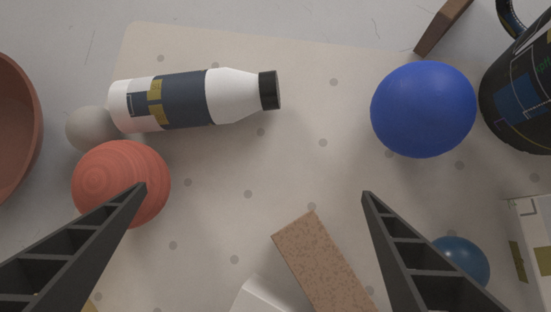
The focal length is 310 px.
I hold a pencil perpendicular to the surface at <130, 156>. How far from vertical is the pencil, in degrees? 49°
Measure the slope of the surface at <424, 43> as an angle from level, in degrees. 90°
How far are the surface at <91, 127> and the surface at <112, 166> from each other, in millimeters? 58 mm
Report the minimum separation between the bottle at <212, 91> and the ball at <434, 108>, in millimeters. 66 mm
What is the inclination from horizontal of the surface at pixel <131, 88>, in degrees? 16°
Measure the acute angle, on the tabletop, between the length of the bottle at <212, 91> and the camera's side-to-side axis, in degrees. 4°
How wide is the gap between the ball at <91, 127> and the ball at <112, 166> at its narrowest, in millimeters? 9 mm
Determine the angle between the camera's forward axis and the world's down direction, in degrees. 12°
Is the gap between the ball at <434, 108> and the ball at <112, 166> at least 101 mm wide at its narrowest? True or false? true
